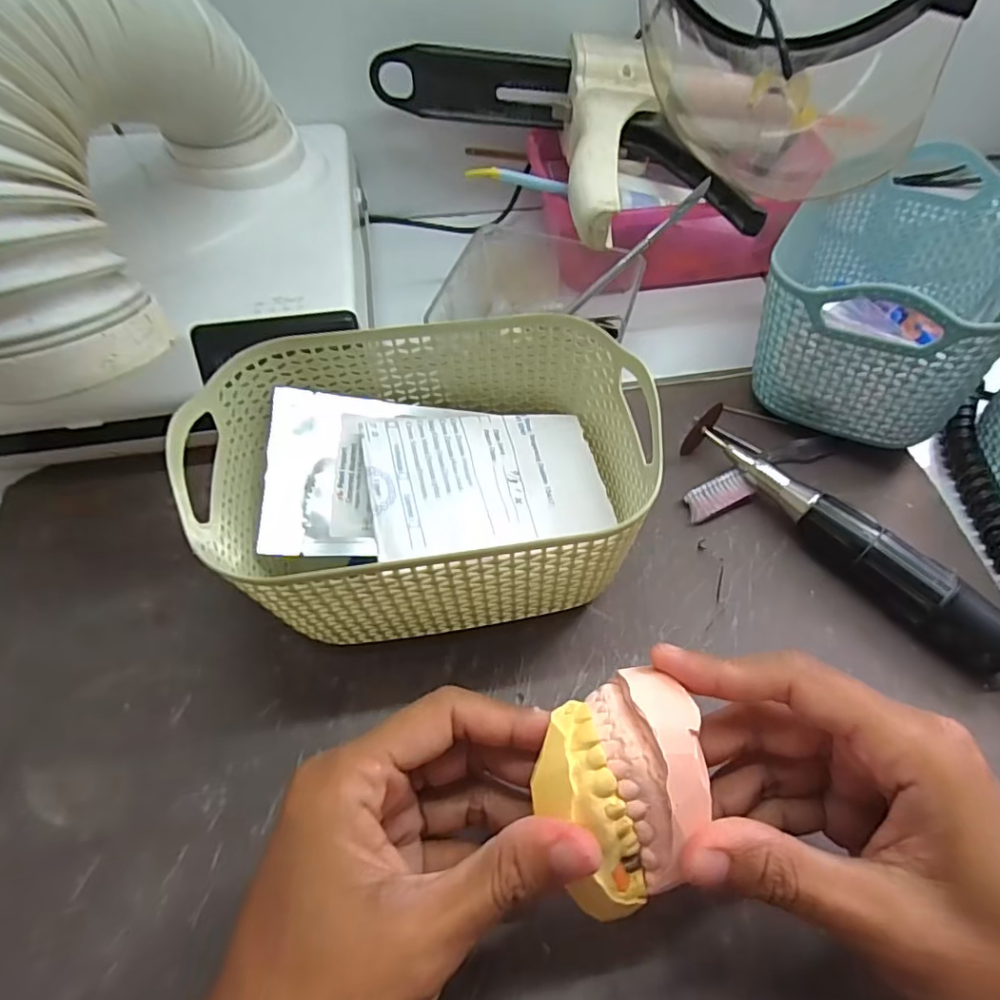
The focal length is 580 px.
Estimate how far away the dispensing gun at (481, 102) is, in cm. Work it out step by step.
Endpoints: (368, 71), (767, 217)
Physical span: about 23.9 cm
Span in pixels = sqrt((767 - 368)^2 + (217 - 71)^2) = 425 px
Distance from the camera = focal length * physical span / span in pixels = 580 * 23.9 / 425 = 32.6 cm
